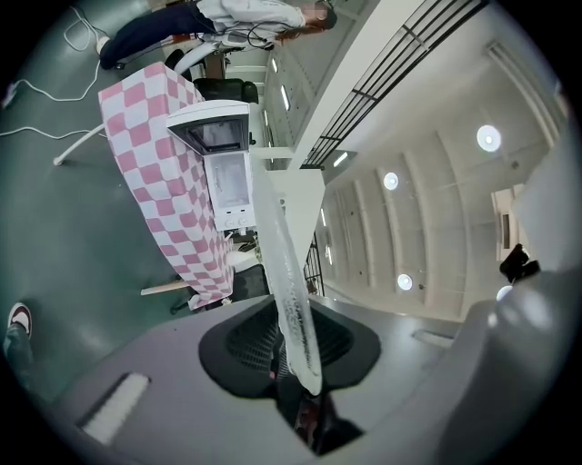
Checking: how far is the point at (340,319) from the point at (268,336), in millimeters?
54 millimeters.
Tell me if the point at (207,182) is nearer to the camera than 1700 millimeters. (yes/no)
Yes.
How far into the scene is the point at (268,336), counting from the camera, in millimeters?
84 millimeters.
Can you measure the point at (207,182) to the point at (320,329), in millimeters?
870 millimeters.
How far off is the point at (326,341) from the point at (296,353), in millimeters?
32 millimeters.
